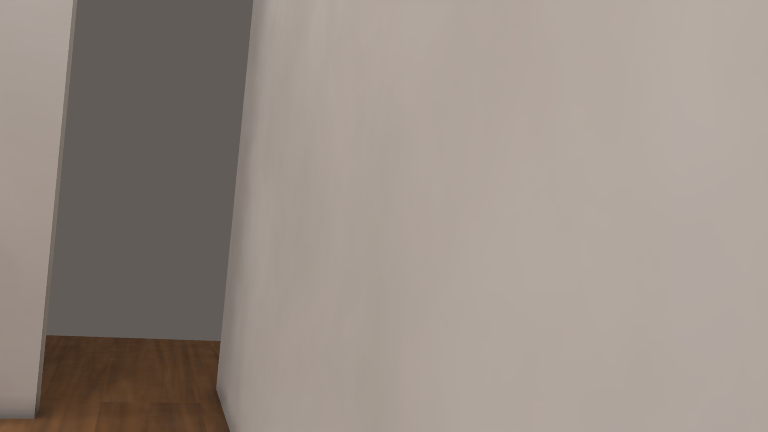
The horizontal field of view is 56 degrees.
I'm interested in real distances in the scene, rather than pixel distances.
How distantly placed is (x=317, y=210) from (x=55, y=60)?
2.296 ft

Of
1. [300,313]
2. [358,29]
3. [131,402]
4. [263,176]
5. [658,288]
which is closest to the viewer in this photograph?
[658,288]

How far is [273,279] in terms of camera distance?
3.192 ft

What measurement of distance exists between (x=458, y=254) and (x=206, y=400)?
1.131 meters

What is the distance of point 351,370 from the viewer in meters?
0.590

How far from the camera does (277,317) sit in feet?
3.021

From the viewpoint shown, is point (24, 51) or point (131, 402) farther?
point (131, 402)

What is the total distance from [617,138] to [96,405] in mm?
1265

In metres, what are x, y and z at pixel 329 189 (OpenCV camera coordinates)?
(-0.055, -0.027, 0.718)

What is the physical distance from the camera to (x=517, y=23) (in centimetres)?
36.8

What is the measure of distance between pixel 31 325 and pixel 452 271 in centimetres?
102.3

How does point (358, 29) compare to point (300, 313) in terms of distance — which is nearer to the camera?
point (358, 29)

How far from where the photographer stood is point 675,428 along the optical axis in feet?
0.775

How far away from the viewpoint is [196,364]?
1699 millimetres

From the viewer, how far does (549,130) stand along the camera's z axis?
32.8cm

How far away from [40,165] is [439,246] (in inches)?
38.62

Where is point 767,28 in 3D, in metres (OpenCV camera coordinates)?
(0.115, -0.056, 0.215)

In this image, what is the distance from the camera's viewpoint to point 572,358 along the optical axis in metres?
0.295

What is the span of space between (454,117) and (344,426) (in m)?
0.294

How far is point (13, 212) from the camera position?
1190mm

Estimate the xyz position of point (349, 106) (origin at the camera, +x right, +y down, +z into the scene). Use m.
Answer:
(-0.032, -0.103, 0.672)

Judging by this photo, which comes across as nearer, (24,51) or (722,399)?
(722,399)

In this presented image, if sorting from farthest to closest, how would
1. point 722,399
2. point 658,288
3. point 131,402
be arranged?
point 131,402, point 658,288, point 722,399
